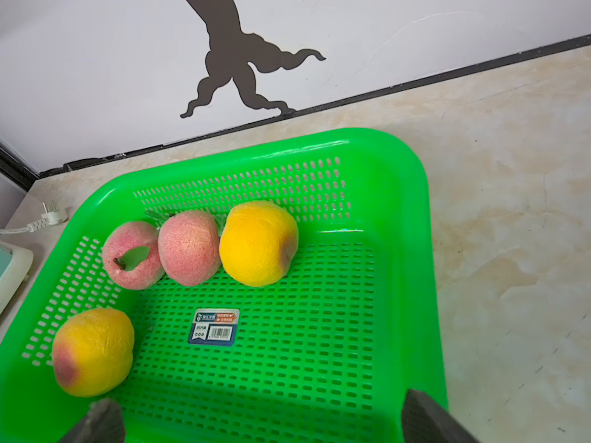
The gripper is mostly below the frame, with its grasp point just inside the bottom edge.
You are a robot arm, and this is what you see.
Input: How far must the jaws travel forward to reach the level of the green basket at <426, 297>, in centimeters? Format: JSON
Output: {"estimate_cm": 9.3}
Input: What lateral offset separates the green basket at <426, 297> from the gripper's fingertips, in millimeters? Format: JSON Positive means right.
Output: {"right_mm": 92}
